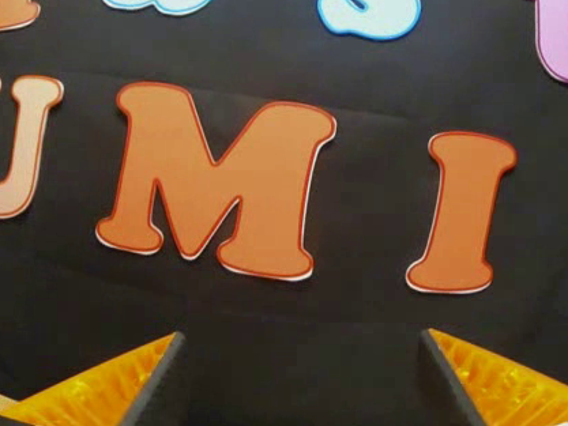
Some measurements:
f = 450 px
Please tell me the depth of the spot at pixel (387, 174) as seen from the camera. Report lengths in mm. Use a full sentence. The spot at pixel (387, 174) lies at roughly 662 mm from the camera.
how far away is the spot at pixel (244, 146) from the camera in this shot
Report lengths in mm. Tell me briefly. The depth of the spot at pixel (244, 146) is 672 mm.
Work out how far the spot at pixel (339, 263) is from the camera's viewpoint. Report lengths in mm. Use a full sentence. The photo places the spot at pixel (339, 263) at a depth of 676 mm.
Please tell me the depth of the spot at pixel (22, 178) as seen from the camera. Report lengths in mm. Use a full sentence. Looking through the camera, the spot at pixel (22, 178) is about 731 mm away.
